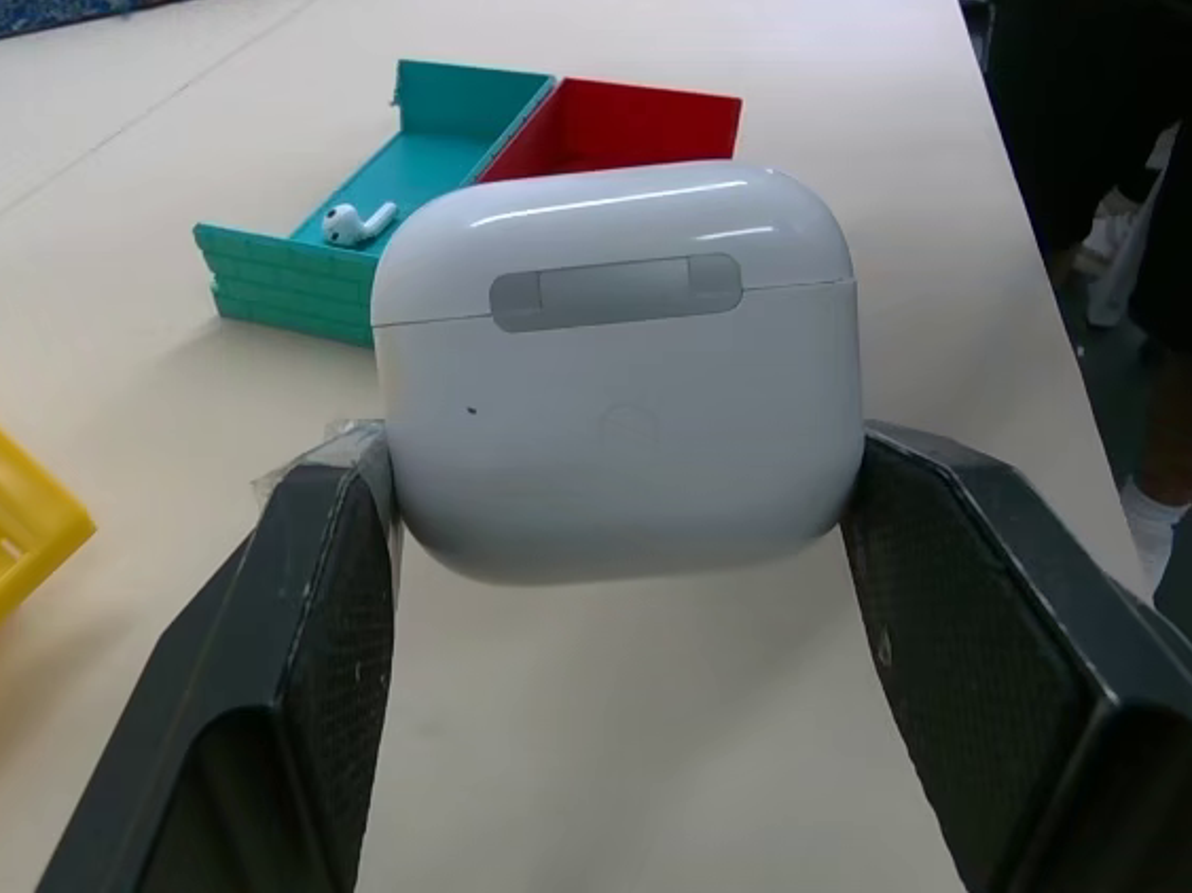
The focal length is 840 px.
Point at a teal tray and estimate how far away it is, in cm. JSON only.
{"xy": [303, 284], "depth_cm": 26.1}
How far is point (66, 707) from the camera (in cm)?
17.6
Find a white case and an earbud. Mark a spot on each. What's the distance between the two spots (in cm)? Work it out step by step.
White case: pixel (619, 365), depth ≈ 8.6 cm
Earbud: pixel (346, 227), depth ≈ 30.0 cm
Gap in the image plane ≈ 9.3 cm
Depth gap = 30.0 − 8.6 = 21.4 cm
Distance = √(gap in the image plane² + depth gap²) = √(9.3² + 21.4²) = 23.3 cm
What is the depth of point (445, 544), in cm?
9.3
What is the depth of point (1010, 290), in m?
0.297
